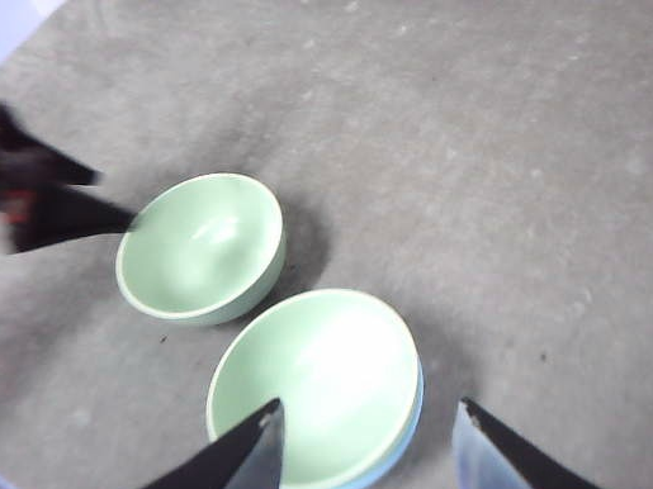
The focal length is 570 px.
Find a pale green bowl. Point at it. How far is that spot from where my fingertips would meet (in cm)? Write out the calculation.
Where the fingertips would meet: at (370, 412), depth: about 13.4 cm
Pale green bowl: at (202, 259), depth: about 49.9 cm
Ahead = object depth - fingertip depth = 49.9 - 13.4 = 36.5 cm
Right of the fingertips: about -14.7 cm
Down from the fingertips: about -6.3 cm
Straight-line distance = sqrt(ahead^2 + right^2 + down^2) = sqrt(36.5^2 + (-14.7)^2 + (-6.3)^2) = 39.9 cm
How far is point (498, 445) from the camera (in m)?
0.106
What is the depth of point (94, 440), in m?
0.443
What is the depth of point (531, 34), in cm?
56.0
